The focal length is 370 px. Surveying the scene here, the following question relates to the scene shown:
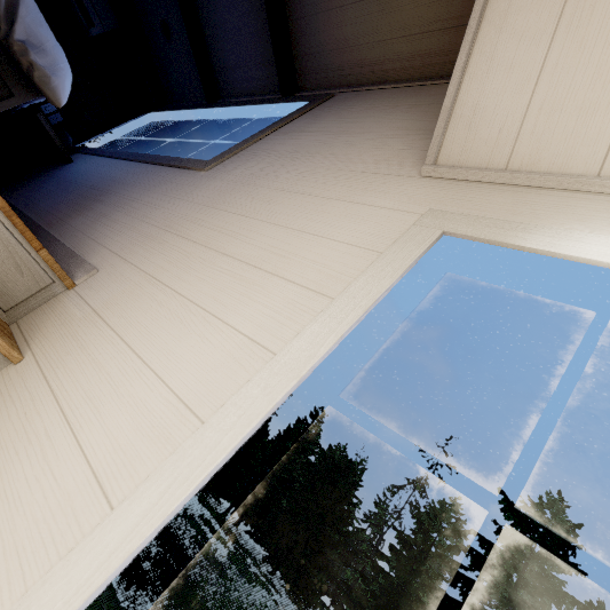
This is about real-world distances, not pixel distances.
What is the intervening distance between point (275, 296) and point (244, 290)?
0.12 meters

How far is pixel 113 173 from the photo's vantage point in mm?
2600

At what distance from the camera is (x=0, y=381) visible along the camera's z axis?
1.08m

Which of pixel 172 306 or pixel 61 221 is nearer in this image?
pixel 172 306

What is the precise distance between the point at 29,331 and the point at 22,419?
45 cm

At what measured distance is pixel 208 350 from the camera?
94 cm

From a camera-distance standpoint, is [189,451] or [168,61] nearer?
[189,451]

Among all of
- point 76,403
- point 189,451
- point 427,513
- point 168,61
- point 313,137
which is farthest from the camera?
point 427,513

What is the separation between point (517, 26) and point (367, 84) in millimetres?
1475

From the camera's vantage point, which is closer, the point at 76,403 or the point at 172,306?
the point at 76,403

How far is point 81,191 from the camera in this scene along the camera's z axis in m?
2.46

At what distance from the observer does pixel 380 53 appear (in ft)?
7.58

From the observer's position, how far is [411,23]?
6.90 ft

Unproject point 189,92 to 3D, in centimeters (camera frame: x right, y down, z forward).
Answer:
(-127, -233, 393)

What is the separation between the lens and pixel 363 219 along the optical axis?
48.3 inches

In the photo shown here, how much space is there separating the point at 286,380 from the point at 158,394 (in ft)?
1.09

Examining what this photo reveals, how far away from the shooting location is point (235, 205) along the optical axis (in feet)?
5.23

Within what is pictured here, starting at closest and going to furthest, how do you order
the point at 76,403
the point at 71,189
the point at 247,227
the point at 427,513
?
the point at 76,403
the point at 247,227
the point at 71,189
the point at 427,513

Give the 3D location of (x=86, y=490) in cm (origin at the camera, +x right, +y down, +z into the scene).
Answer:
(-44, 37, 73)

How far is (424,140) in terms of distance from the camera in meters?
1.58

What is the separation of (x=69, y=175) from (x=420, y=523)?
54716mm

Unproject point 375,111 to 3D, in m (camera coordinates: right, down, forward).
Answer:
(0.39, -1.08, 2.05)

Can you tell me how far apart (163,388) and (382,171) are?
114cm
